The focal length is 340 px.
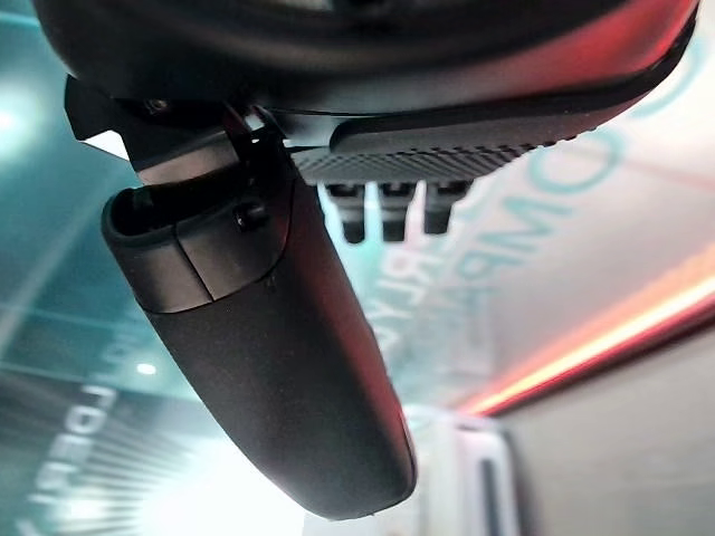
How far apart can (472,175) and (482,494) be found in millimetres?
1413

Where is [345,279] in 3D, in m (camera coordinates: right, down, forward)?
(-0.002, 0.000, 0.074)

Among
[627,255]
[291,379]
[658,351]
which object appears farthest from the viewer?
[658,351]

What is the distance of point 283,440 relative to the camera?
7.4 cm

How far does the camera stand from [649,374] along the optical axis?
2.810 feet

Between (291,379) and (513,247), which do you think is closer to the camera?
(291,379)

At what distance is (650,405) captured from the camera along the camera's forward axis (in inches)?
34.10

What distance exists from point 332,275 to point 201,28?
0.044 meters

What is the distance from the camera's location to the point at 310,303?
6.5cm

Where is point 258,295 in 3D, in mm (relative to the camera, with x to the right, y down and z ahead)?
(-18, 3, 62)

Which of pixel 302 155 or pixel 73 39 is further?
pixel 302 155

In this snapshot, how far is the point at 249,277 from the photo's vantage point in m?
0.060

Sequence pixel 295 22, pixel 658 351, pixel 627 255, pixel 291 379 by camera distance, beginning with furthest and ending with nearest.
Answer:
pixel 658 351
pixel 627 255
pixel 291 379
pixel 295 22

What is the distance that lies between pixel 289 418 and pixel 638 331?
991 mm

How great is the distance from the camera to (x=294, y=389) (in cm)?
7.0

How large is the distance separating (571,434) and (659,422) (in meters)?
0.308

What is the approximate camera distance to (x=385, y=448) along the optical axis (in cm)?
7.8

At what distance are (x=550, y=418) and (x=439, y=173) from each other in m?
1.378

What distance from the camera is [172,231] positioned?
0.183 feet

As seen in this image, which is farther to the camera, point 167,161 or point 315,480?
point 315,480

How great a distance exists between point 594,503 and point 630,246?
0.893 meters

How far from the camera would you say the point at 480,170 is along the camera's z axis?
8.0 cm

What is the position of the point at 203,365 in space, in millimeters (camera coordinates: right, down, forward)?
(-30, 17, 67)
